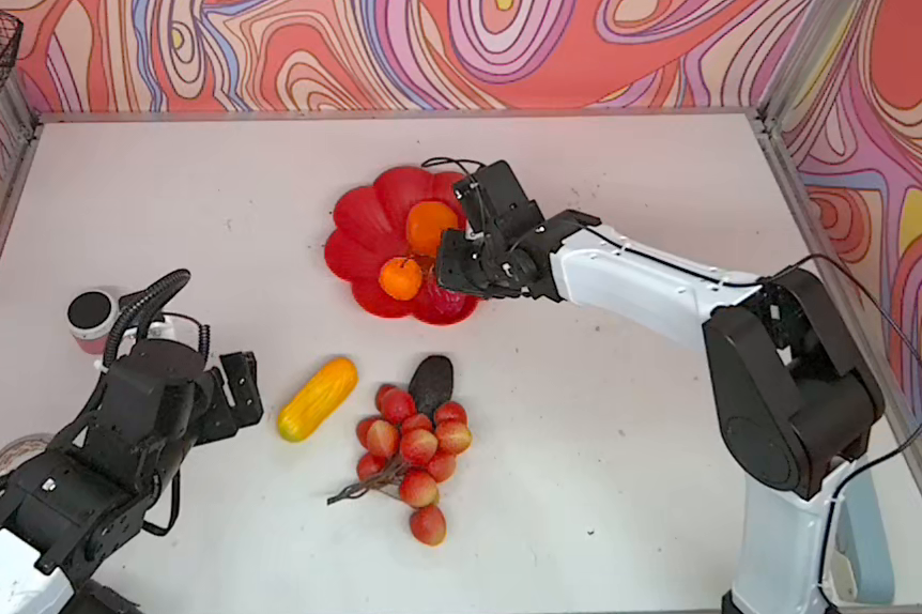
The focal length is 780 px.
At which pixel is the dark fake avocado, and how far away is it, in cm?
(430, 380), 90.9 cm
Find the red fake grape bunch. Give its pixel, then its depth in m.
(403, 450), 0.809 m
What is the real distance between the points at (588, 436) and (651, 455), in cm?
7.1
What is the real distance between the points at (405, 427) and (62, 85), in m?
0.777
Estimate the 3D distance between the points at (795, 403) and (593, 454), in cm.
41.4
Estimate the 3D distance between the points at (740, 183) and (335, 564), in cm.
78.8
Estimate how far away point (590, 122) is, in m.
1.263
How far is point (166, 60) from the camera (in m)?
1.198
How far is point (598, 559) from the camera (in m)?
0.830
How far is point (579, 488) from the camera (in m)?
0.871
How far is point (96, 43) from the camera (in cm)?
117.1
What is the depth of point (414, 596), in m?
0.804
